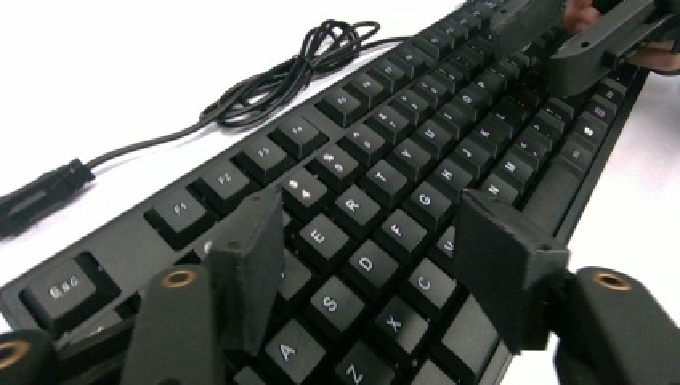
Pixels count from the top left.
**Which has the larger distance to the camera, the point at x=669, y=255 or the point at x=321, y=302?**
The point at x=669, y=255.

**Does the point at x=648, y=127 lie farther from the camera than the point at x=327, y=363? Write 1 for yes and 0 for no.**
1

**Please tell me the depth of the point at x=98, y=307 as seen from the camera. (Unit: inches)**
About 3.9 in.

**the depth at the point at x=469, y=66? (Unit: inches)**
About 7.8 in.

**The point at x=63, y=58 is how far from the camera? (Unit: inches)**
About 7.1 in.

